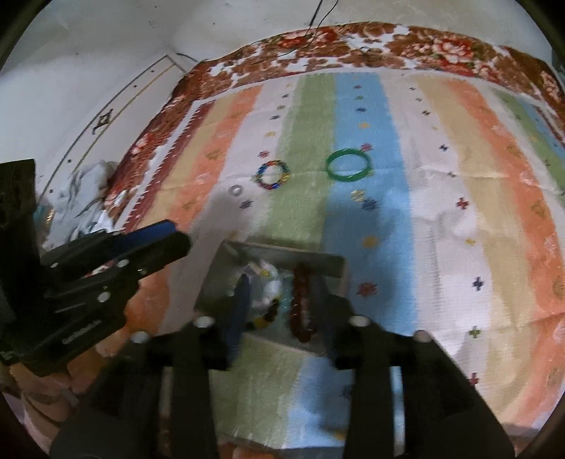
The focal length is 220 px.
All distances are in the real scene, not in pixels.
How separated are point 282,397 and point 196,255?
0.244m

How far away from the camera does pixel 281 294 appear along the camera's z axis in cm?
25.7

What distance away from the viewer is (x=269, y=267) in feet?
0.865

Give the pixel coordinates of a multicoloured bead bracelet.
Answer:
(272, 174)

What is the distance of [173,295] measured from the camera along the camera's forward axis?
0.985 feet

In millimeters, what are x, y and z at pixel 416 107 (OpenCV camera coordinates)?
(286, -259, 347)

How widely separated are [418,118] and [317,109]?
224 mm

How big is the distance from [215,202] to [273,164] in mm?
126

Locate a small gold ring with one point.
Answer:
(357,195)

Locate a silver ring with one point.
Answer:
(236, 190)

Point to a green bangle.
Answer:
(349, 165)

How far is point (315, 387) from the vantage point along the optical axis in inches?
7.26

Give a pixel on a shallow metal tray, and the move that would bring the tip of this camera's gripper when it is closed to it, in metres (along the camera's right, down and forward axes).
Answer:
[328, 263], offset (0.045, -0.002, 0.084)

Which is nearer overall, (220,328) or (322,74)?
(220,328)

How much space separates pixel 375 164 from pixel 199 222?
0.312 meters

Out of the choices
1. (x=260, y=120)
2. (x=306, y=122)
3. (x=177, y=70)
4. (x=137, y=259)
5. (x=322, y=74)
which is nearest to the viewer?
(x=137, y=259)

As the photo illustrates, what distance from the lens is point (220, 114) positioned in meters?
0.571

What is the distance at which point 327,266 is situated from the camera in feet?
0.720

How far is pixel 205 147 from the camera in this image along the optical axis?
49.8 cm

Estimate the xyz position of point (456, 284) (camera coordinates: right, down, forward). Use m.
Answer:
(0.203, 0.065, 0.187)

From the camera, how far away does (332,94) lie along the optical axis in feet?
1.462

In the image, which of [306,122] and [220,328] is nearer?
[220,328]
